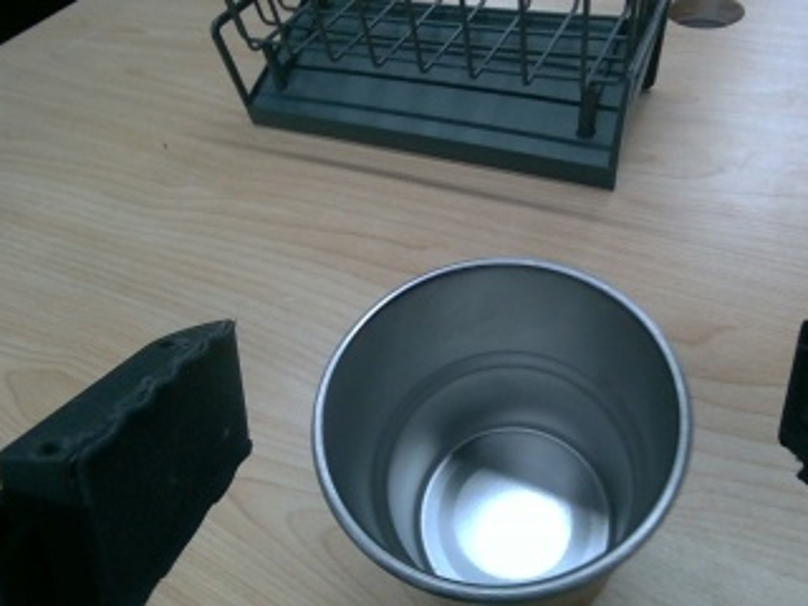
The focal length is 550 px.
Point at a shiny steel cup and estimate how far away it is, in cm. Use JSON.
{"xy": [501, 427], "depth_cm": 17.9}
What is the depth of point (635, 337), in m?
0.126
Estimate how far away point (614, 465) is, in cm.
15.9
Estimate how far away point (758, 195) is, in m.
0.256
